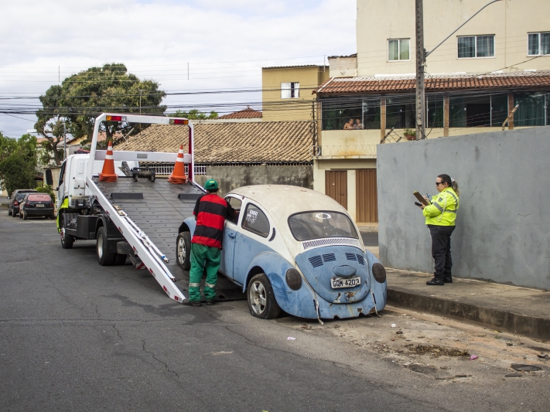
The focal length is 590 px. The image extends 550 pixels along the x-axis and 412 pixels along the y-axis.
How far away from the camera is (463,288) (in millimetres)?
8598

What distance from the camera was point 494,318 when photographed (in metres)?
7.04

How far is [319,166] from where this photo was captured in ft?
93.3

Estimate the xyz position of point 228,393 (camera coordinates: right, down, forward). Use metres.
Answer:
(-0.38, 1.53, 4.82)

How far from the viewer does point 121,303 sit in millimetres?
8569

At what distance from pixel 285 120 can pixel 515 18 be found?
58.5 ft

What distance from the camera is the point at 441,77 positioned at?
28.9m

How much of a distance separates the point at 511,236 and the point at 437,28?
947 inches

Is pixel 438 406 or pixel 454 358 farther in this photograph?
pixel 454 358

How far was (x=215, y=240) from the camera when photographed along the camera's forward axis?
8313 millimetres

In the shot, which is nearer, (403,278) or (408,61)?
(403,278)

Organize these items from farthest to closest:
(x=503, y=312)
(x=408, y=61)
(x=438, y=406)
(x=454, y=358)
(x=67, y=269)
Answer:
1. (x=408, y=61)
2. (x=67, y=269)
3. (x=503, y=312)
4. (x=454, y=358)
5. (x=438, y=406)

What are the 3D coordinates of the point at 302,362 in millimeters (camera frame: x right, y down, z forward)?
(260, 1508, 5677)

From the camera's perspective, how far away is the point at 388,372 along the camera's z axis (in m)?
5.40

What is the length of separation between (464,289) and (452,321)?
3.84 feet

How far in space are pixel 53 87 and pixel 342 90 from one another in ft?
105

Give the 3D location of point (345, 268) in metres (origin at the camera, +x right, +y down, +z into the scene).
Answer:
(0.89, 0.79, 7.43)

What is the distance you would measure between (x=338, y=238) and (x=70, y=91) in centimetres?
4372

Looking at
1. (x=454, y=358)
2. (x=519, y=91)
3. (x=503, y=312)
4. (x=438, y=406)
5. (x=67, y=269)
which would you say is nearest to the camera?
(x=438, y=406)

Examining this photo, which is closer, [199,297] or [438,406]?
[438,406]

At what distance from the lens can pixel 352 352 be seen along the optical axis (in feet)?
19.9

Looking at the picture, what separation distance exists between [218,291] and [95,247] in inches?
322

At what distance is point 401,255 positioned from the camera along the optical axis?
10728mm
